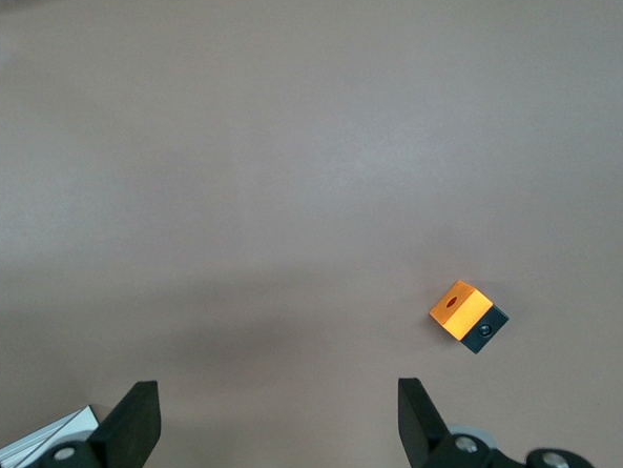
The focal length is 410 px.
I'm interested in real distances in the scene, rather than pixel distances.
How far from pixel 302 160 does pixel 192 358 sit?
368 mm

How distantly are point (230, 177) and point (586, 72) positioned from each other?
563 mm

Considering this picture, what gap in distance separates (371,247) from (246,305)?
8.69 inches

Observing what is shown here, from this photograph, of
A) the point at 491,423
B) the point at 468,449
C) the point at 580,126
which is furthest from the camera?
the point at 491,423

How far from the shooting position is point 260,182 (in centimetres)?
64.0

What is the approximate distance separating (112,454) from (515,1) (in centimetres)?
73.6

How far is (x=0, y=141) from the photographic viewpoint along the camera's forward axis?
646 millimetres

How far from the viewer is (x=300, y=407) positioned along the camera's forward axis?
0.666m

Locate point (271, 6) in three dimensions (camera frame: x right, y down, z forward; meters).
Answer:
(-0.061, -0.346, 0.618)

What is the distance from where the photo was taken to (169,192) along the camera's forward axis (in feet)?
2.117

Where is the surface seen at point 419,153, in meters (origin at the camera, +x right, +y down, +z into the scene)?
(0.167, -0.125, 0.630)

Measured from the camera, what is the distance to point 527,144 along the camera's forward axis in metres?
0.624

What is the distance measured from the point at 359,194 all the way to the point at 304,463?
0.456 metres

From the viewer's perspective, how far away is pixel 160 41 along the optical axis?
62.6 cm

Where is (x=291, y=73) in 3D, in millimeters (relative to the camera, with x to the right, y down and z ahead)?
(-31, -247, 625)

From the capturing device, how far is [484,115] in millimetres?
623

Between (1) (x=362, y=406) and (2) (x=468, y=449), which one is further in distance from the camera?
(1) (x=362, y=406)

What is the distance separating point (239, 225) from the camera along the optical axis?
0.646 m

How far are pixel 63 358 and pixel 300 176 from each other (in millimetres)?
500

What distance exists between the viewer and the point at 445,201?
2.081 feet

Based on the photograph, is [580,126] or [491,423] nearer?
[580,126]

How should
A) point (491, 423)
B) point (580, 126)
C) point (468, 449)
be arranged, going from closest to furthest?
point (468, 449), point (580, 126), point (491, 423)
